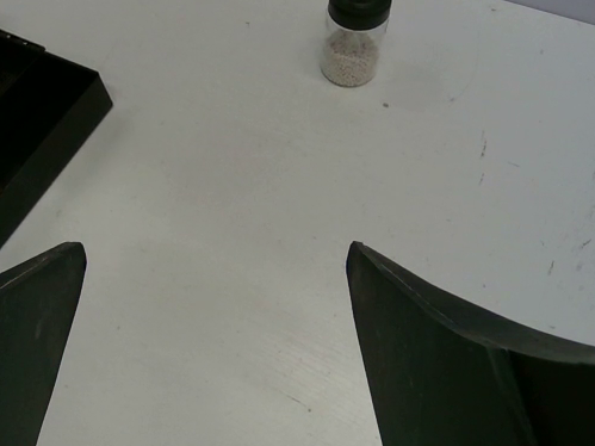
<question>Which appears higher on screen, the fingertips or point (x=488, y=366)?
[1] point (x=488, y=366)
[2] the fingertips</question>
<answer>2</answer>
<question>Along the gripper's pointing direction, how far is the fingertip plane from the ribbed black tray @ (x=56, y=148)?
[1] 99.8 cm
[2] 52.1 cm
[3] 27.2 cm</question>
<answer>3</answer>
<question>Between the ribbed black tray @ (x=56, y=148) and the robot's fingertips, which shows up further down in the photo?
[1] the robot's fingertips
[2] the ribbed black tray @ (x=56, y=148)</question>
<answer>1</answer>
